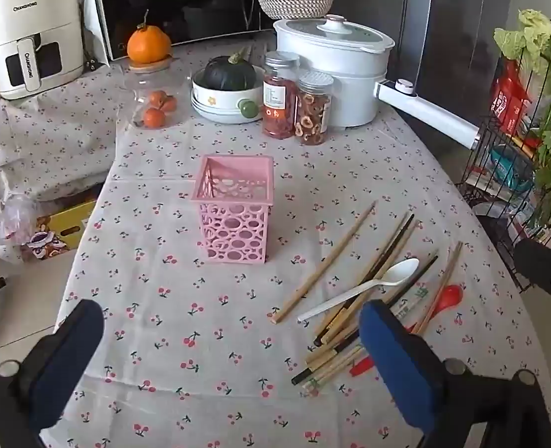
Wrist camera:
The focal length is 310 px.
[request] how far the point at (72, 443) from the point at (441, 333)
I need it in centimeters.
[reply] 39.3 centimeters
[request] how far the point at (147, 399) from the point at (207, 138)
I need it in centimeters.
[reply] 42.5 centimeters
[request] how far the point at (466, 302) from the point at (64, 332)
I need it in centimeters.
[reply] 39.7 centimeters
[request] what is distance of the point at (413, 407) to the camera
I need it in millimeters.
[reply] 70 millimeters
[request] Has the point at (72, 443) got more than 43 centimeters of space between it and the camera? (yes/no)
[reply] No
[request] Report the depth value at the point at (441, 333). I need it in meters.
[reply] 0.293 meters
